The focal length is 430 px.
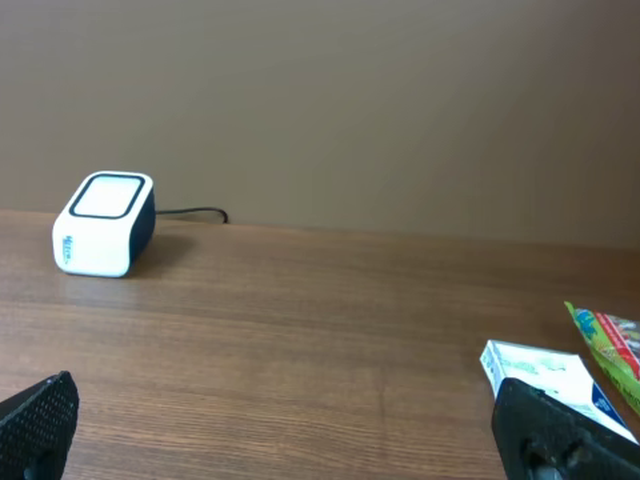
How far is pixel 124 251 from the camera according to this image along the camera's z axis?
464 millimetres

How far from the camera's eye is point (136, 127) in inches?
22.70

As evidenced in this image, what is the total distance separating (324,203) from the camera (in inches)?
24.66

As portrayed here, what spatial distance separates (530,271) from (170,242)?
47.2 cm

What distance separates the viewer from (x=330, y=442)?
1.013 feet

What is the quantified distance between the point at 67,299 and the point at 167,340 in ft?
0.44

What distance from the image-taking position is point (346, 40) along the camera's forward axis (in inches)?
21.02

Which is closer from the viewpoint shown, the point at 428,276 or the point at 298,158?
the point at 428,276

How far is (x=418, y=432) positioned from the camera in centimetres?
32.5

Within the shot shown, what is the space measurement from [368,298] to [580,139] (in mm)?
364

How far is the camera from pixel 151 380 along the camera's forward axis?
0.34m

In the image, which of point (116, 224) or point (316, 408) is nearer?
point (316, 408)

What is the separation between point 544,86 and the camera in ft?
1.84

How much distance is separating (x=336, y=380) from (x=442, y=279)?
0.754 feet

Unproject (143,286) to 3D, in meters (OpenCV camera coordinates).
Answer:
(-0.198, 0.051, 0.469)

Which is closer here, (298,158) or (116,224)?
(116,224)

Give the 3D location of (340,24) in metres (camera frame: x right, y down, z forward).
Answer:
(0.024, -0.262, 0.526)

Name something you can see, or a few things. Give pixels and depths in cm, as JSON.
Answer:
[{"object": "scanner", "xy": [104, 226], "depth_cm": 45.9}, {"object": "box", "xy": [539, 371], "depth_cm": 37.1}]
